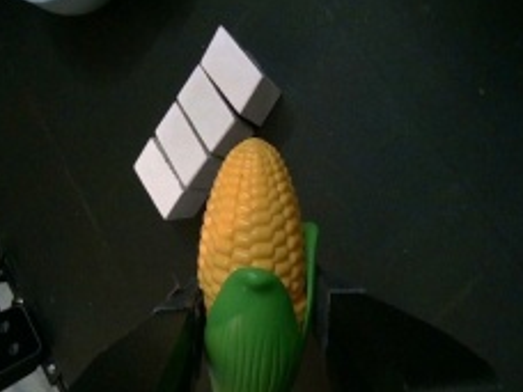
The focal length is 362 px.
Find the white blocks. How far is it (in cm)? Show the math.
Location: (202, 115)
Endpoints: (193, 125), (223, 101)
Apparent size = √((223 − 193)² + (125 − 101)²) = 38 px
Physical size ≈ 2.1 cm
Distance from the camera = focal length × physical size / apparent size = 362 × 2.1 / 38 = 20.0 cm
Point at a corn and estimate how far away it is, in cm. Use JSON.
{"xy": [251, 253], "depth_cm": 10.4}
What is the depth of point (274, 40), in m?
0.220
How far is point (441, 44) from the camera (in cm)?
18.3
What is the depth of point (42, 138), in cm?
31.0
